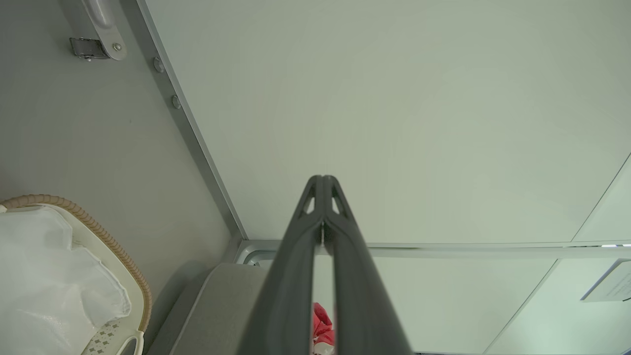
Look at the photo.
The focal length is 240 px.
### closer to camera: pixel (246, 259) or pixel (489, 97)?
pixel (489, 97)

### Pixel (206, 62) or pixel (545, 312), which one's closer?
pixel (206, 62)

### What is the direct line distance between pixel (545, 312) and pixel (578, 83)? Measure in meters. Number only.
0.991

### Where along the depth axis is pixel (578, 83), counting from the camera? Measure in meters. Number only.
0.469

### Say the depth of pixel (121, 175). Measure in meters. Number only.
0.518

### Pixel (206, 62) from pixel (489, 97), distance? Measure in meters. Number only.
0.649

